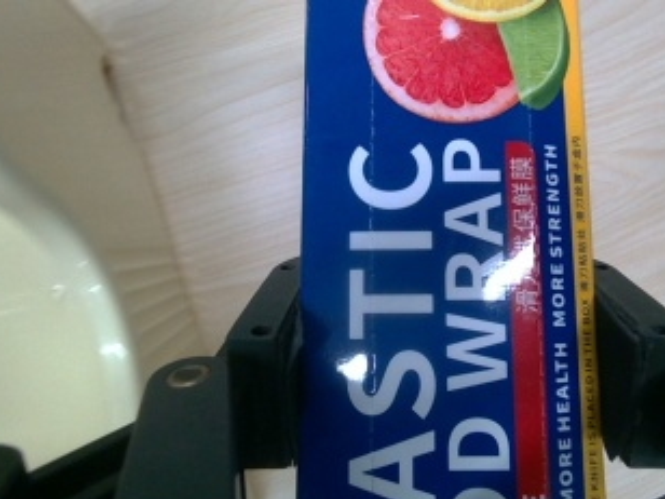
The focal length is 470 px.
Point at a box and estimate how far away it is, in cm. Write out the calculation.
Pixel: (452, 411)
Edges: (303, 259), (590, 259)
Size in pixels = 590 - 303 = 287 px
Real size ≈ 5.2 cm
Distance from the camera = focal length · real size / size in pixels = 470 · 5.2 / 287 = 8.5 cm
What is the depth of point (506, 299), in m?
0.084
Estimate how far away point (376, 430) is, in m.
0.080
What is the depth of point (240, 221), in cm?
29.0
